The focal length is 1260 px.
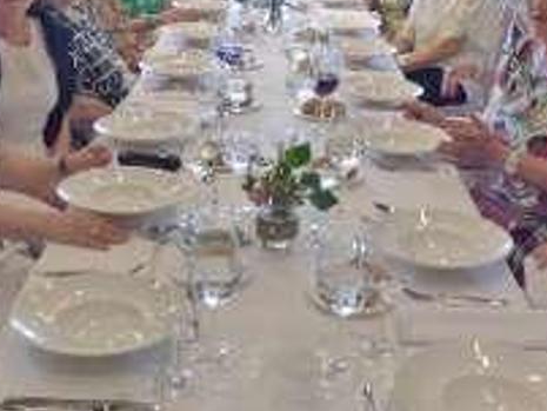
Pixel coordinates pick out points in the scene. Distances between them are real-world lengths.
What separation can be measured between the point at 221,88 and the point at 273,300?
1506 millimetres

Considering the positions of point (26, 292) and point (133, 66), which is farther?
point (133, 66)

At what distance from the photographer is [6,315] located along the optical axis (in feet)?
6.63

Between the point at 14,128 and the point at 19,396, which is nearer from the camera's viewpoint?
the point at 19,396

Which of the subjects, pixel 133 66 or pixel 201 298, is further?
pixel 133 66

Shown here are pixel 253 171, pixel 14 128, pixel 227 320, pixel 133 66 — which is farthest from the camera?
pixel 133 66

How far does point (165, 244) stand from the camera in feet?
6.93

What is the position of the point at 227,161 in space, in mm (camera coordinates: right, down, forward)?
(-94, -90, 2609)

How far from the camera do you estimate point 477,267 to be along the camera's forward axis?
1.98 m

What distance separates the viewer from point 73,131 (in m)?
3.59

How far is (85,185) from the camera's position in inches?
89.5

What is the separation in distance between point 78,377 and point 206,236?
46 centimetres

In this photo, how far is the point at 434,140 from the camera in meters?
2.76

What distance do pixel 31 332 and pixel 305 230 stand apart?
65 centimetres

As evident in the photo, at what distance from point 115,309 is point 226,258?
0.90ft

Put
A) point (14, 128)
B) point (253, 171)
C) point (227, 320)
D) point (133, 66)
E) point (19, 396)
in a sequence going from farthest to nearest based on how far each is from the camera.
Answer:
point (133, 66) > point (14, 128) > point (253, 171) > point (227, 320) > point (19, 396)

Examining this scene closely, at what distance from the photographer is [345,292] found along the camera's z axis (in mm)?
1836

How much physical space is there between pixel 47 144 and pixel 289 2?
7.02 feet

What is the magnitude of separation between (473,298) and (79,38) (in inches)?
79.3

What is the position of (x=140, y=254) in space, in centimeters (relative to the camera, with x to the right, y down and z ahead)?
(-22, 8, 206)

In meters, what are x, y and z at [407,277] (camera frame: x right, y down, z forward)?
(0.21, 0.11, 1.96)

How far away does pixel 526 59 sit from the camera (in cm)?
294

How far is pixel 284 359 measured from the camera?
1.65 metres
